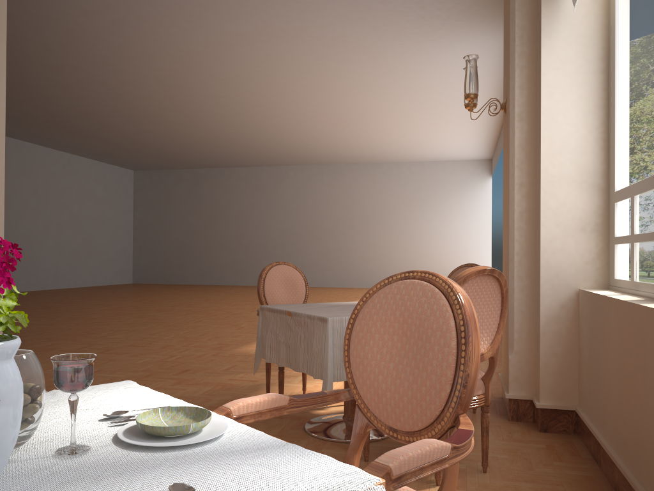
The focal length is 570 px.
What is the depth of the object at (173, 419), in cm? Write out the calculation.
Edge pixels: (135, 421), (211, 418)
True span ≈ 12.0 cm
Span in pixels = √((211 - 135)² + (421 - 418)²) = 76 px
Distance = focal length · true span / span in pixels = 570 · 12.0 / 76 = 90.0 cm
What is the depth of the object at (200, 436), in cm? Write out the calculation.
Edge pixels: (118, 436), (227, 427)
True span ≈ 17.5 cm
Span in pixels = √((227 - 118)² + (436 - 427)²) = 109 px
Distance = focal length · true span / span in pixels = 570 · 17.5 / 109 = 91.5 cm
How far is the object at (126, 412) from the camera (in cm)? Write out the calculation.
Edge pixels: (103, 414), (159, 407)
True span ≈ 10.1 cm
Span in pixels = √((159 - 103)² + (414 - 407)²) = 56 px
Distance = focal length · true span / span in pixels = 570 · 10.1 / 56 = 102.8 cm
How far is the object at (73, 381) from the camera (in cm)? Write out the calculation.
Edge pixels: (73, 352), (73, 455)
True span ≈ 14.7 cm
Span in pixels = 455 - 352 = 103 px
Distance = focal length · true span / span in pixels = 570 · 14.7 / 103 = 81.3 cm
